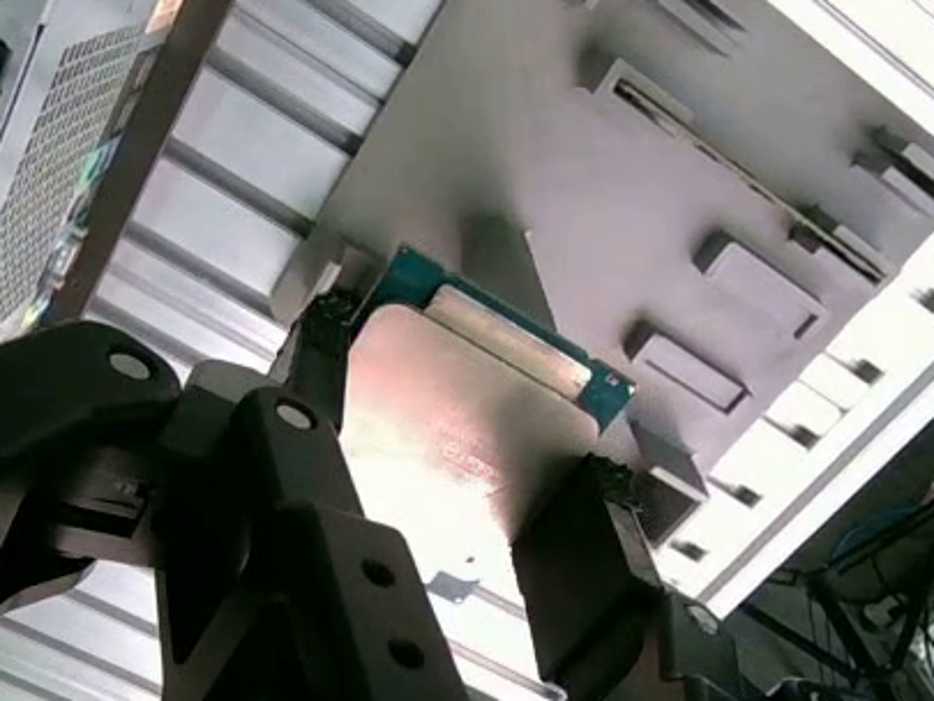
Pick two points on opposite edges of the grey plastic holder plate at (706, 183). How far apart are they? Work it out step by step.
Actual size ≈ 21.5 cm
Edges: (402, 80), (834, 337)
Apparent size = √((834 - 402)² + (337 - 80)²) = 503 px
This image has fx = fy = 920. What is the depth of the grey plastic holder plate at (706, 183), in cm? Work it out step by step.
Distance = focal length · actual size / apparent size = 920 · 21.5 / 503 = 39.3 cm
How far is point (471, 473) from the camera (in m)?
0.150
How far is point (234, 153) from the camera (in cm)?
37.2
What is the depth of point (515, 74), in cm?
34.9
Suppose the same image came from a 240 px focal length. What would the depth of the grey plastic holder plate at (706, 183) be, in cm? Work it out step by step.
Distance = focal length · actual size / apparent size = 240 · 21.5 / 503 = 10.3 cm
